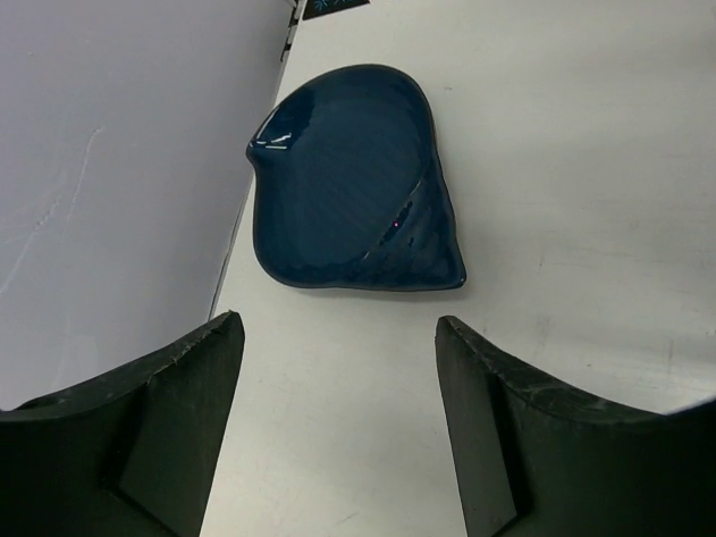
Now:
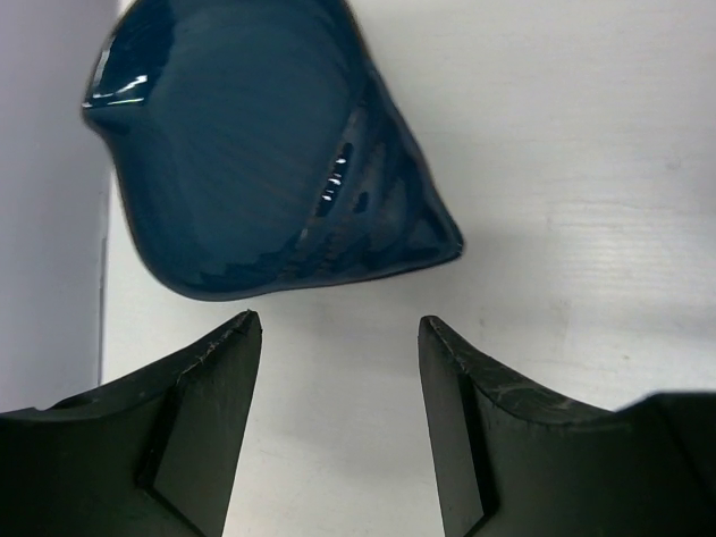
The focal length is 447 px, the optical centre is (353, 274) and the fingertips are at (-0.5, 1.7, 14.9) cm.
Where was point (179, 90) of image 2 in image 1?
[311, 146]
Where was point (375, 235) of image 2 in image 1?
[413, 263]
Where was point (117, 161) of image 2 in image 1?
[259, 184]
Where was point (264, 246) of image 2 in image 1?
[337, 258]
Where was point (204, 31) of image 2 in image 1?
[335, 112]
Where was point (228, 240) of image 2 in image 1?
[315, 250]
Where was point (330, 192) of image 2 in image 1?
[392, 231]
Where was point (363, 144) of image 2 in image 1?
[420, 203]
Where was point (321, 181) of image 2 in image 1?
[388, 222]
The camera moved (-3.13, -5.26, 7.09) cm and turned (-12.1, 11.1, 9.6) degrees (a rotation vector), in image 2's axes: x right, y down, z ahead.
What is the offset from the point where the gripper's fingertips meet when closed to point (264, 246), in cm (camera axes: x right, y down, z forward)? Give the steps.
Same point in image 1: (337, 258)
Lens distortion: small
With the camera's turn undone = (337, 258) rotated by (12.1, -11.1, -9.6) degrees = (236, 170)
Parallax in y = 170 - 246 = -76 px
Pixels from centre = 170 - 274 = -104 px
Depth = (focal length * move down - pixels from centre * move ahead) / parallax = (447 * (-5.26) - (-104) * 7.09) / (-76) = (-2351.22 - (-737.36)) / (-76) = -1613.86 / (-76) = 21.2 cm
Right of the camera = (x - centre x) * depth / focal length = (264 - 353) * 21.2 / 447 = -4.2 cm
Down from the camera = (y - centre y) * depth / focal length = (246 - 274) * 21.2 / 447 = -1.3 cm
Offset = (right, down, depth) - fingertips = (-4.2, -1.3, 21.2) - (-0.5, 1.7, 14.9) = (-3.7, -3.0, 6.3) cm
Between the fingers? no
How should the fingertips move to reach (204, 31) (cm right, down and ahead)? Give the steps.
Same point in image 1: (335, 112)
Lens distortion: too large to triangulate
Depth: about 20.9 cm
Right of the camera = (x - centre x) * depth / focal length = (204 - 353) * 20.9 / 447 = -7.0 cm
Down from the camera = (y - centre y) * depth / focal length = (31 - 274) * 20.9 / 447 = -11.4 cm
Offset = (right, down, depth) - fingertips = (-7.0, -11.4, 20.9) - (-0.5, 1.7, 14.9) = (-6.5, -13.1, 6.0) cm
Between the fingers? no
